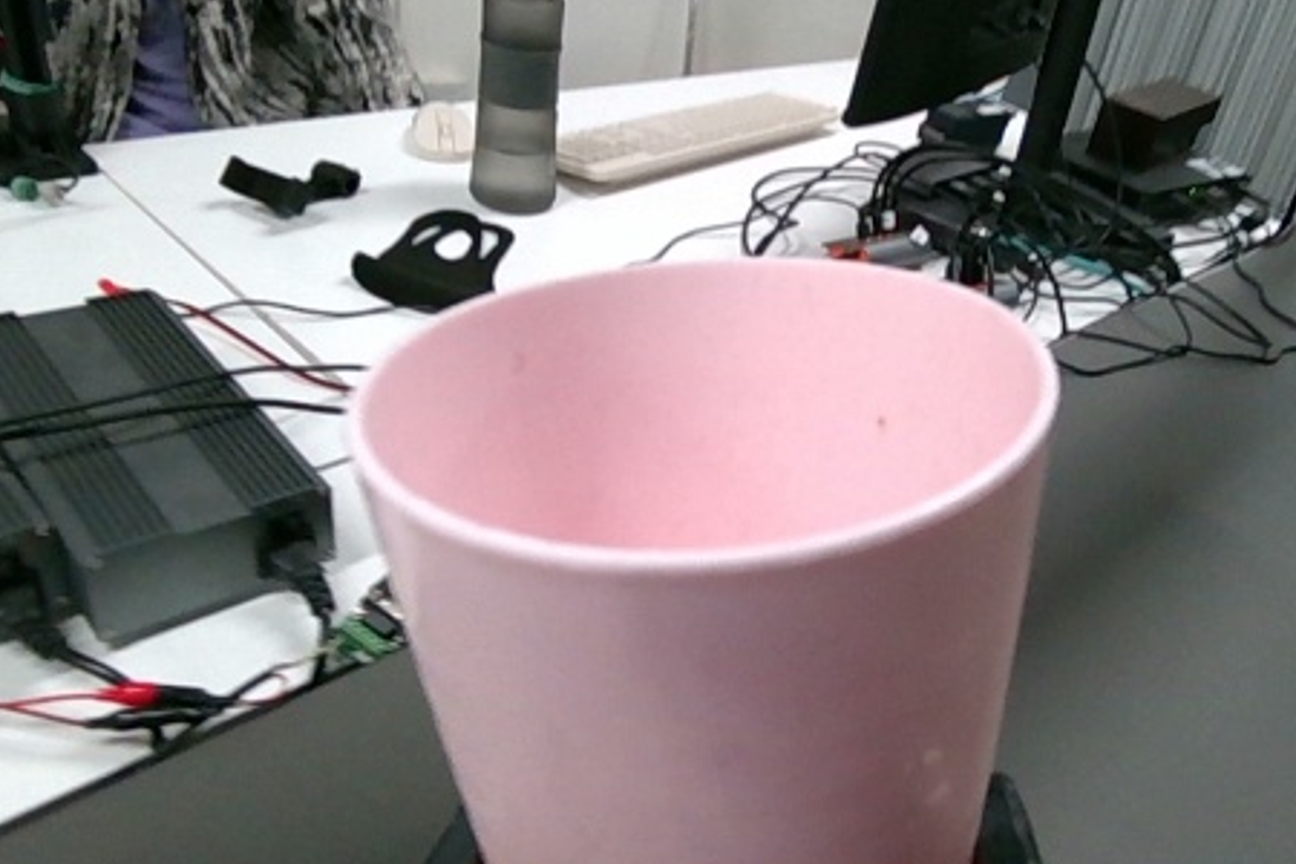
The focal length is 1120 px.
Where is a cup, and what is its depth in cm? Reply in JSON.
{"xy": [709, 508], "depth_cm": 14.6}
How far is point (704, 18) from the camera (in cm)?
270.8
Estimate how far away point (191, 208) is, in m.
0.923
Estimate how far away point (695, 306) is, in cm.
13.7
